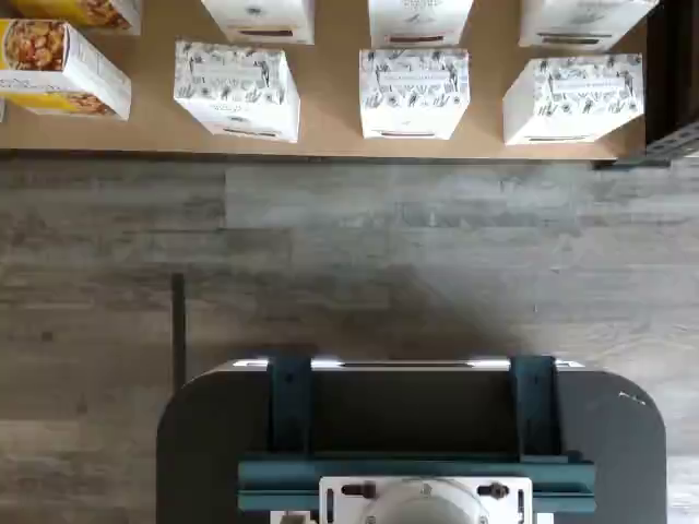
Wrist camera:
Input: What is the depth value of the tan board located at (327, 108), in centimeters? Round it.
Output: 93
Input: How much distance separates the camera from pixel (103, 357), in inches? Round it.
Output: 40
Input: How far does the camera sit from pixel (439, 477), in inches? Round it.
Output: 23
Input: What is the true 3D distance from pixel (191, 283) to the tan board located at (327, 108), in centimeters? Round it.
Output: 33
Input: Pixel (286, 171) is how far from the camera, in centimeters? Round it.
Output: 100
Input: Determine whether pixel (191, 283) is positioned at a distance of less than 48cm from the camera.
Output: No.
